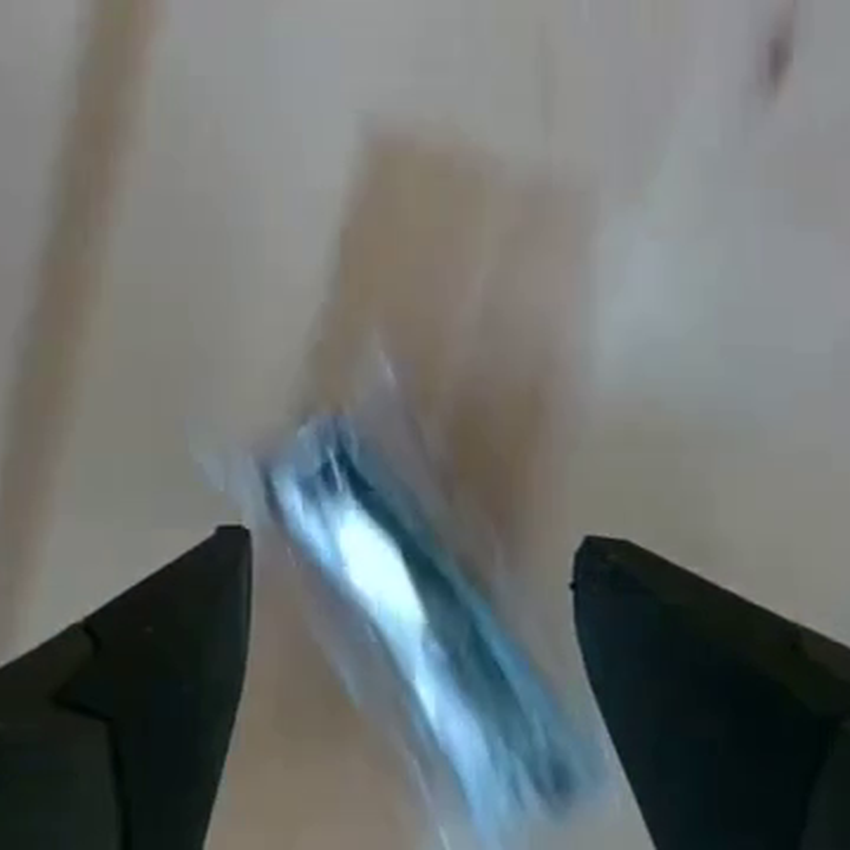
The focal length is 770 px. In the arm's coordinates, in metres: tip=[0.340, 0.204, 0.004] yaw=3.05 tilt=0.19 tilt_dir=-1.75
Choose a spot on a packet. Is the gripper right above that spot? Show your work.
Packet: at (407, 607)
Spot straight below the gripper: (404, 529)
Offset right in the picture ≈ 0.001 m
Offset up in the picture ≈ -0.014 m
Picture right, in the arm's axes = (cos(yaw), sin(yaw)) = (cos(3.05), sin(3.05)) = (-0.996, 0.091)
Picture up, in the arm's axes = (-sin(yaw), cos(yaw)) = (-0.091, -0.996)
Move = offset right * picture right + offset up * picture up = 0.001 * (-0.996, 0.091) + (-0.014) * (-0.091, -0.996) = (0.000, 0.014) m
New position = tip + move = (0.340, 0.204) + (0.000, 0.014) = (0.340, 0.218) m
Length of the move = sqrt(0.000^2 + 0.014^2) = 0.014 m
Lined up (within 0.02 m)? 0.014 < 0.02, so yes
